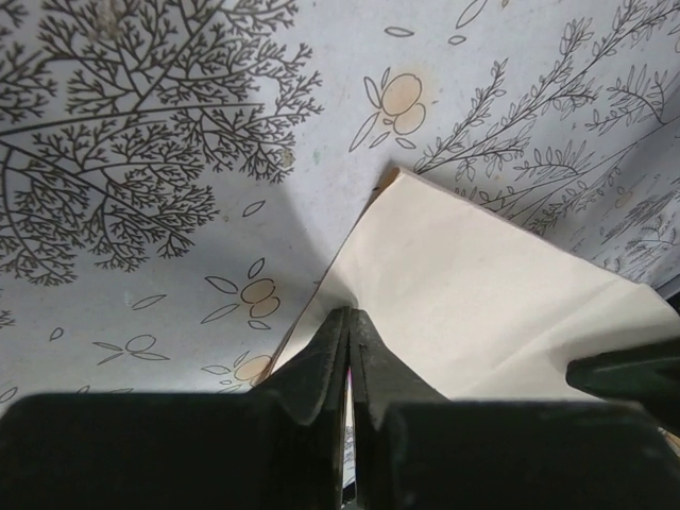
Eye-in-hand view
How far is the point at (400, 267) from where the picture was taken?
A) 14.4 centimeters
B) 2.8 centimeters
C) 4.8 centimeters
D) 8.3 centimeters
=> A
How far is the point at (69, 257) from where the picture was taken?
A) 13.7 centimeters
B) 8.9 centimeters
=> B
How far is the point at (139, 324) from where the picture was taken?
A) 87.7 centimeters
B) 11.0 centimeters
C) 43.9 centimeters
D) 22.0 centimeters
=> B
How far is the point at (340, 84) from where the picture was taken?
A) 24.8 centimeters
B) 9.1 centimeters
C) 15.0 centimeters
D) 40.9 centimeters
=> B
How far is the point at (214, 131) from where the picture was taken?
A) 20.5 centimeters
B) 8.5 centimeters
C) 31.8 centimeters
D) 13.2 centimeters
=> B
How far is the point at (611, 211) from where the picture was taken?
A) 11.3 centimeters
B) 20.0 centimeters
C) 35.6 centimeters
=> B
